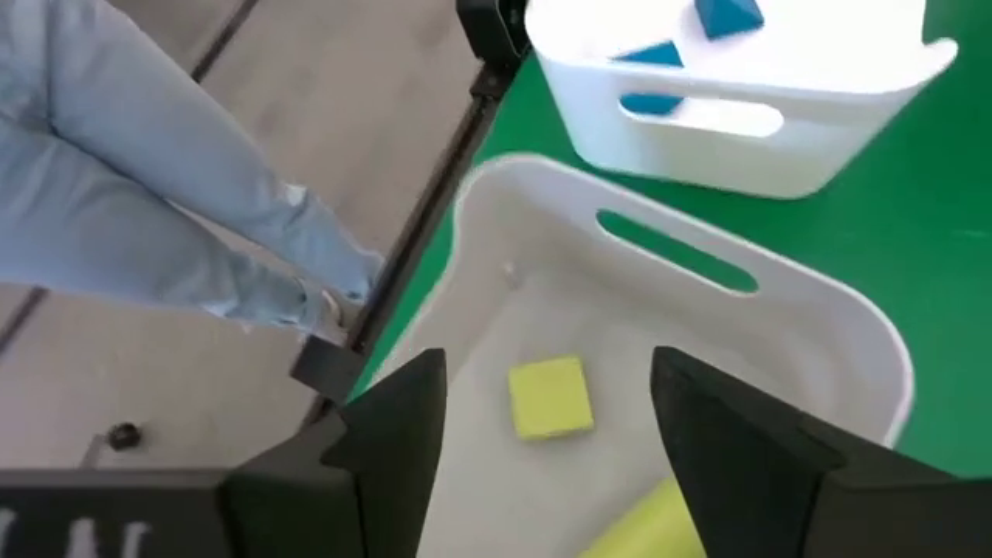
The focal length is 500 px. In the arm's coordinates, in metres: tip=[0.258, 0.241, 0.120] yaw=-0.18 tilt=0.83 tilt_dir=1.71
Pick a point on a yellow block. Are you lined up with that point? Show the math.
Yellow block: at (549, 396)
Going straight down, the gripper lands at: (612, 431)
Error right in the image ≈ -0.023 m
Error up in the image ≈ 0.013 m
Image right, in the arm's axes = (cos(yaw), sin(yaw)) = (cos(-0.18), sin(-0.18)) = (0.984, -0.179)
Image up, in the arm's axes = (-sin(yaw), cos(yaw)) = (0.179, 0.984)
Move = error right × image right + error up × image up = -0.023 × (0.984, -0.179) + 0.013 × (0.179, 0.984) = (-0.020, 0.017) m
Target = tip + move = (0.258, 0.241) + (-0.020, 0.017) = (0.238, 0.258) m
Distance to move = √((-0.020)² + 0.017²) = 0.026 m
Lined up (within 0.02 m)? 0.026 ≥ 0.02, so no
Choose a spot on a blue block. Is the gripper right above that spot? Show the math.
Blue block: at (724, 25)
Going straight down, the gripper lands at: (612, 431)
Error right in the image ≈ 0.075 m
Error up in the image ≈ 0.196 m
Image right, in the arm's axes = (cos(yaw), sin(yaw)) = (cos(-0.18), sin(-0.18)) = (0.984, -0.179)
Image up, in the arm's axes = (-sin(yaw), cos(yaw)) = (0.179, 0.984)
Move = error right × image right + error up × image up = 0.075 × (0.984, -0.179) + 0.196 × (0.179, 0.984) = (0.109, 0.179) m
Target = tip + move = (0.258, 0.241) + (0.109, 0.179) = (0.367, 0.420) m
Distance to move = √(0.109² + 0.179²) = 0.210 m
Lined up (within 0.02 m)? 0.210 ≥ 0.02, so no
